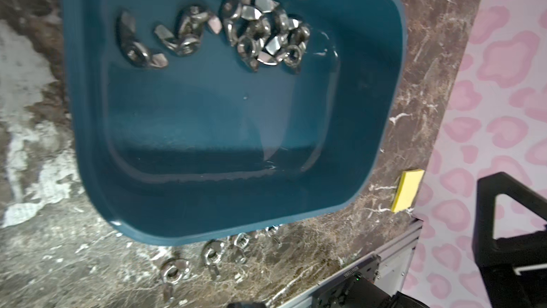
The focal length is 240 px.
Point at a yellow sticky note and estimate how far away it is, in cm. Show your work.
Location: (412, 177)
Edges: (400, 210), (414, 169)
Span in pixels = √((414 − 400)² + (210 − 169)²) = 43 px
Physical span ≈ 8.0 cm
Distance from the camera = focal length × physical span / span in pixels = 240 × 8.0 / 43 = 44.7 cm
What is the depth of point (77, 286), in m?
0.174
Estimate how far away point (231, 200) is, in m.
0.186
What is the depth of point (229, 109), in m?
0.195
